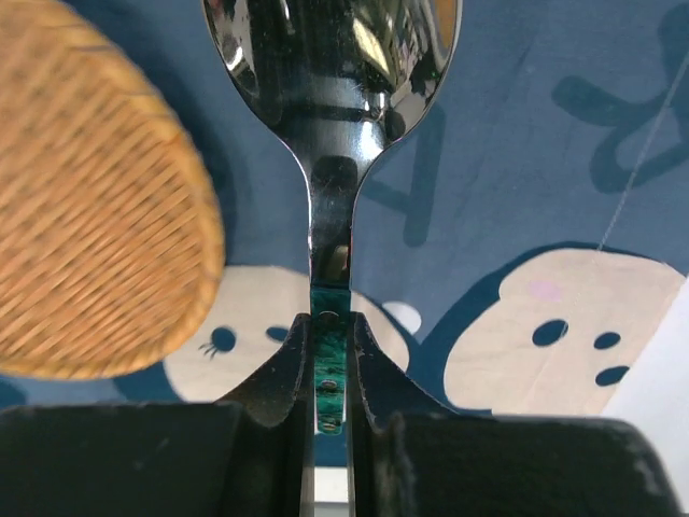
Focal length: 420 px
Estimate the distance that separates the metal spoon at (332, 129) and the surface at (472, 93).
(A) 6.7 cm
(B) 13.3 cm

A

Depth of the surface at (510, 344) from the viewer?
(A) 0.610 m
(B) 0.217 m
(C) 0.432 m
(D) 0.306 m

B

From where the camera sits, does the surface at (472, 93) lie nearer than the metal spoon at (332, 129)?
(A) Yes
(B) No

B

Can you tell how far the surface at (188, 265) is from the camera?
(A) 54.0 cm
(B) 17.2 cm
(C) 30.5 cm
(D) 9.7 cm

B

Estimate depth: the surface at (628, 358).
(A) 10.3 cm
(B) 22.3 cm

B

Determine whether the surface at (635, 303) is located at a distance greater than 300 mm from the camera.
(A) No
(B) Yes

A

